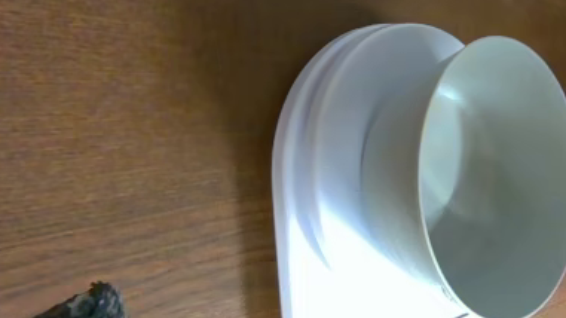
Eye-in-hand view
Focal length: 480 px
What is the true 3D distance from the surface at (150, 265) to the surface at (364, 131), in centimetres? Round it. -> ~10 centimetres.
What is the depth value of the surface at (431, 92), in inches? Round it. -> ~7 inches.
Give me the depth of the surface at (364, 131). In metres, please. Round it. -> ~0.21 metres.
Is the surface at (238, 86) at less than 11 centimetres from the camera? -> No.
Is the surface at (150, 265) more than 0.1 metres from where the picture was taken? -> Yes.
